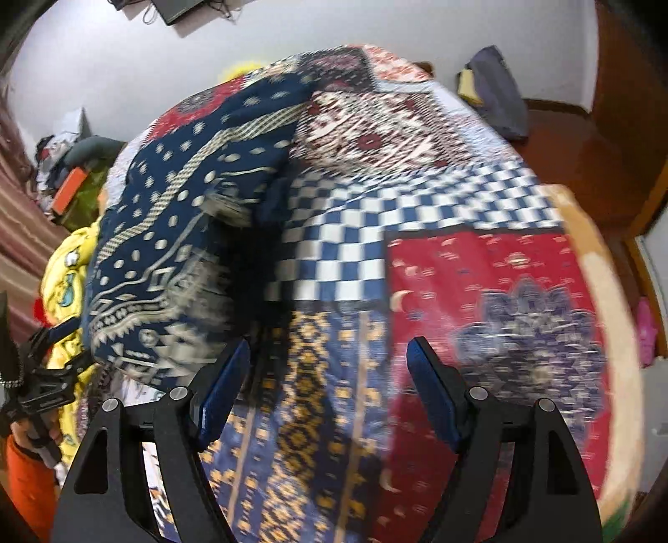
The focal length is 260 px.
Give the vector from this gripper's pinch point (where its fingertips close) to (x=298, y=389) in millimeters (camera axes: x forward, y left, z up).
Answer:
(18, 18, -32)

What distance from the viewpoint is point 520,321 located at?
118 millimetres

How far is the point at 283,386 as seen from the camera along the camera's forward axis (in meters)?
0.15

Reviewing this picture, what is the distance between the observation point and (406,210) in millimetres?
180

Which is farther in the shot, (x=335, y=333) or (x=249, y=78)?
(x=249, y=78)

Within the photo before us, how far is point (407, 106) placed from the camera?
312 mm

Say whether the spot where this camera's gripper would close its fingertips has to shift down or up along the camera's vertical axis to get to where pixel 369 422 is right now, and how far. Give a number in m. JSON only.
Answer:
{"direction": "down", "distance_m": 0.043}

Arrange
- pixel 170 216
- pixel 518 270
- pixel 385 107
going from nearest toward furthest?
pixel 518 270
pixel 170 216
pixel 385 107

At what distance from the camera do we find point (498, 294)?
0.13 m

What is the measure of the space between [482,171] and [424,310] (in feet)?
0.53

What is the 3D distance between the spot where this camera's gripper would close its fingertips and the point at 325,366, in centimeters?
2.5

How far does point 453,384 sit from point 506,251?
11.6 centimetres

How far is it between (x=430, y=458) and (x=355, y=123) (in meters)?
0.38

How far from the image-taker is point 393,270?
159 millimetres

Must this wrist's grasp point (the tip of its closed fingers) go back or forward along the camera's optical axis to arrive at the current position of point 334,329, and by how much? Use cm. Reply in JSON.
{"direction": "forward", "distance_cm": 2.7}

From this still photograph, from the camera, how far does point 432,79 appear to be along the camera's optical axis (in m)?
0.34

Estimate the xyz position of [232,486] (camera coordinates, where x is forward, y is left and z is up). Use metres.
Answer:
(0.117, 0.060, -0.136)

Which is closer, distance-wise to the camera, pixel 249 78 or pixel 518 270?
pixel 518 270

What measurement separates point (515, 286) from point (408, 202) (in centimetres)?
10.1

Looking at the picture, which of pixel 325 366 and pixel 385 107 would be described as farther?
pixel 385 107

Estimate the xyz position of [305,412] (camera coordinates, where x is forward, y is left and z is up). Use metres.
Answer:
(0.138, 0.012, -0.081)

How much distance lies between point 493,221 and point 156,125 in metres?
0.69

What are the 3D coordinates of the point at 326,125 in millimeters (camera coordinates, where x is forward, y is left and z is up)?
(321, -1, 214)

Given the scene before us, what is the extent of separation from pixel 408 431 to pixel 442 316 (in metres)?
0.07

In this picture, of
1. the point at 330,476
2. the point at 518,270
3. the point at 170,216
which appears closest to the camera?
the point at 330,476

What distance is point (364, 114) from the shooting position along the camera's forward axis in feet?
1.05

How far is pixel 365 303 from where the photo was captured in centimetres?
15.6
